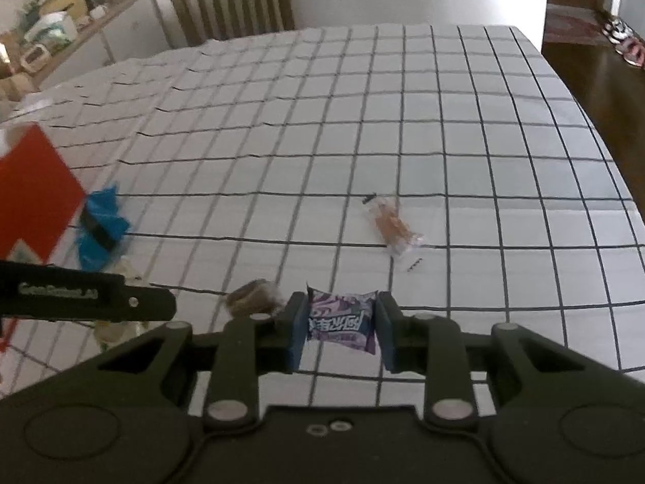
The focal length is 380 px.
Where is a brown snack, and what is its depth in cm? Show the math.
Position in the image: (254, 297)
Edges: (223, 300), (282, 295)
Span in the image = sqrt((282 - 223)**2 + (300 - 295)**2) = 59 px
Actual span ~ 3.7 cm
Distance = focal length * actual span / span in the image = 380 * 3.7 / 59 = 23.8 cm
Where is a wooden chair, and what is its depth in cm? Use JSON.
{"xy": [231, 0], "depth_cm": 104.2}
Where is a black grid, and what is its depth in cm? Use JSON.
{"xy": [401, 118], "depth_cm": 35.1}
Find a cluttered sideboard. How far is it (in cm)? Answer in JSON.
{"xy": [58, 26], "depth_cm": 72.4}
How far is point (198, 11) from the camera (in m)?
1.08
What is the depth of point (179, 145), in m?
0.38
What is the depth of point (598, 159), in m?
0.28
